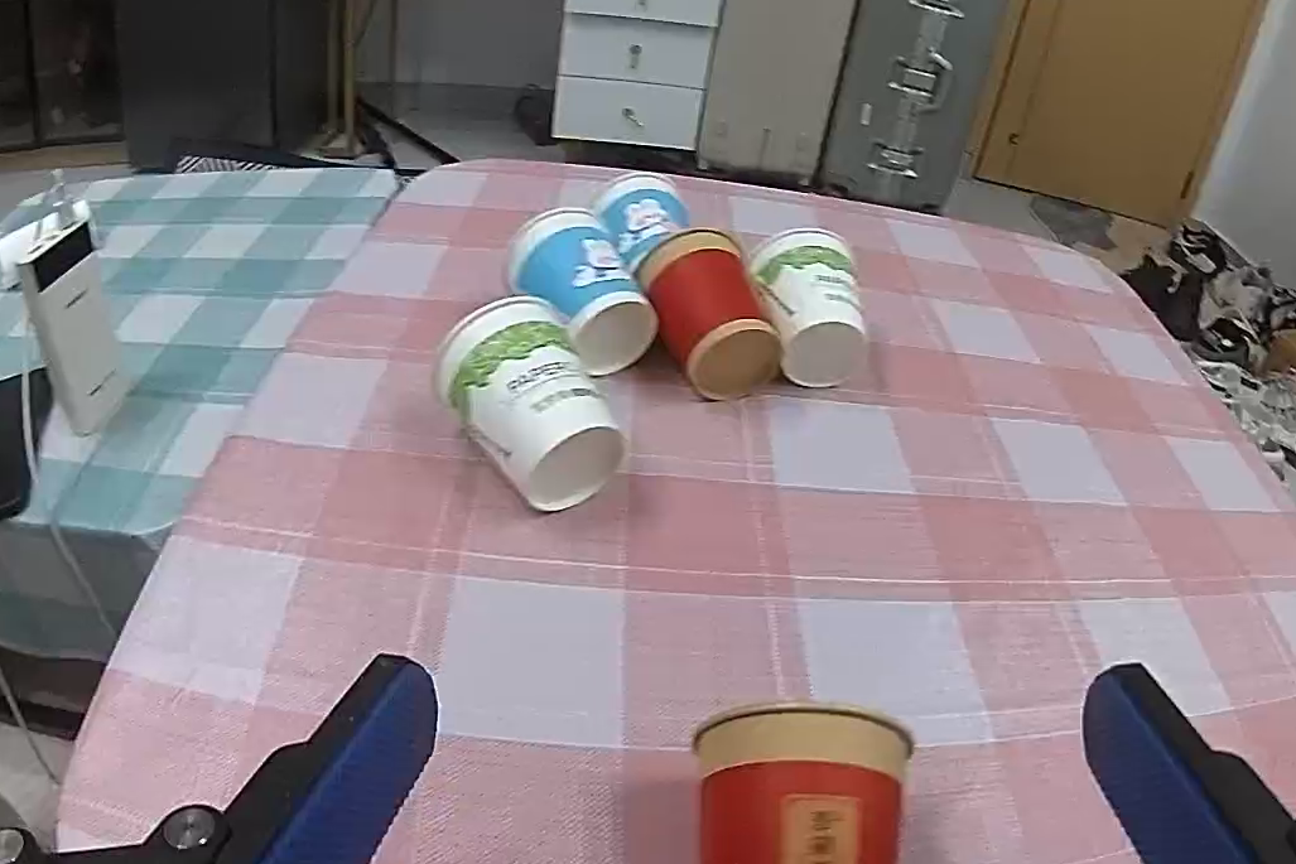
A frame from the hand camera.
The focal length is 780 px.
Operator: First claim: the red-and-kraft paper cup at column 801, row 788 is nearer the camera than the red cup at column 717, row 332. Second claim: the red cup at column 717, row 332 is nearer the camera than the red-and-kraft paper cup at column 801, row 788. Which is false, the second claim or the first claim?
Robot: the second claim
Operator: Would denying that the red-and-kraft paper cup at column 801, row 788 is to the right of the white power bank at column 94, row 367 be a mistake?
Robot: yes
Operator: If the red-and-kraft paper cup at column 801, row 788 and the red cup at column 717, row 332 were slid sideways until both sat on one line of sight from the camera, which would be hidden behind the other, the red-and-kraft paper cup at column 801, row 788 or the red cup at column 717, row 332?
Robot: the red cup
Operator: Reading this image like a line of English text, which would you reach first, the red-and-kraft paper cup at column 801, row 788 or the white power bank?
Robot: the white power bank
